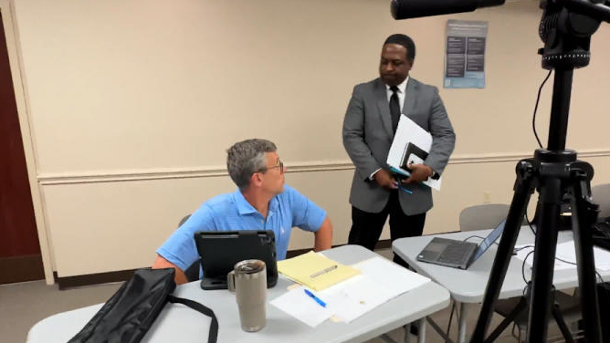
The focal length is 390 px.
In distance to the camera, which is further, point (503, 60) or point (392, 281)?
point (503, 60)

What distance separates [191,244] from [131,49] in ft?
6.42

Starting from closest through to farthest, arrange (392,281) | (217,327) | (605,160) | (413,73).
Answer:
(217,327) → (392,281) → (413,73) → (605,160)

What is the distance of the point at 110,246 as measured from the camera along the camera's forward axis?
299 centimetres

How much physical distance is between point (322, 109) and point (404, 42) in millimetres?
1221

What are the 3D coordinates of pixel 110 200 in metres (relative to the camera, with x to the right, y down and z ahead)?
(-1.40, 0.22, 2.94)

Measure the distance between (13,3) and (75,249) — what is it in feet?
5.55

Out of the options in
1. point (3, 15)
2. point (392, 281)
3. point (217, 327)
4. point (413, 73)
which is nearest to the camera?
point (217, 327)

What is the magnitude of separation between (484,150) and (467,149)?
20cm

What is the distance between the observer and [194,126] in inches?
119

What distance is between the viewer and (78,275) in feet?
9.74

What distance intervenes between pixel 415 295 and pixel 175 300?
714mm

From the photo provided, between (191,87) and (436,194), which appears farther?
(436,194)

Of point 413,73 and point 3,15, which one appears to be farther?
point 413,73

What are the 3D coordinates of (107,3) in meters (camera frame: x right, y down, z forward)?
(-1.30, -1.12, 2.73)

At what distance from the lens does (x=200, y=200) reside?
310 centimetres

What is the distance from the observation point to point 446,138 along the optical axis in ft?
7.16

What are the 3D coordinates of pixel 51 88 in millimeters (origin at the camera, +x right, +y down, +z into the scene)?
(-1677, -546, 2756)

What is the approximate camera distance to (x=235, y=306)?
113cm

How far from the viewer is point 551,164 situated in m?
0.80

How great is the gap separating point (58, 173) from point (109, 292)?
35.7 inches

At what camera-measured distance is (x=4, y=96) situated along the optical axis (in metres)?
2.90

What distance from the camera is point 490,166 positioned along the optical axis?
3.63m
